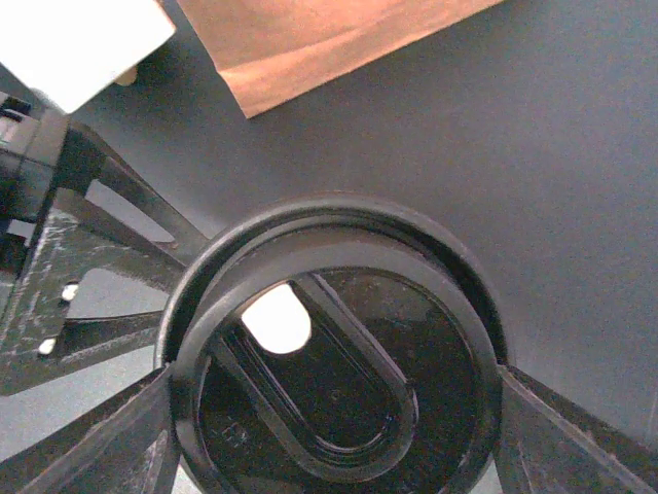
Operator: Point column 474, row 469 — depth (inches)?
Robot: 3.6
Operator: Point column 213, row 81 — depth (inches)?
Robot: 12.3
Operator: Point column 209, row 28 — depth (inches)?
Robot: 8.2
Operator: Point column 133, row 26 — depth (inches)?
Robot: 4.5
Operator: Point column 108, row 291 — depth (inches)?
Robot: 11.3
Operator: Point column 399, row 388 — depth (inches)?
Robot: 3.6
